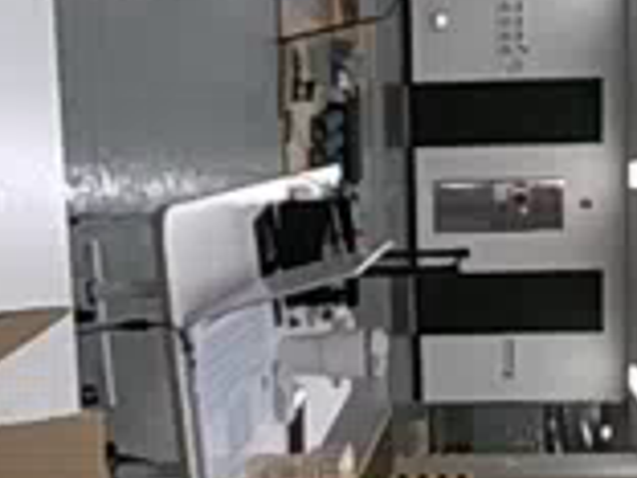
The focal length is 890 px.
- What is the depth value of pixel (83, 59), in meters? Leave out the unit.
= 2.69
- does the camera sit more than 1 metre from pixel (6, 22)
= no
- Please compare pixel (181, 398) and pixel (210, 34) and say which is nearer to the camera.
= pixel (181, 398)
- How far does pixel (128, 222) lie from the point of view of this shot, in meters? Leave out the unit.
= 2.85
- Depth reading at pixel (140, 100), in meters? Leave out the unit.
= 3.02
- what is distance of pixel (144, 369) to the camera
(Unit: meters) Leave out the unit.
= 2.74
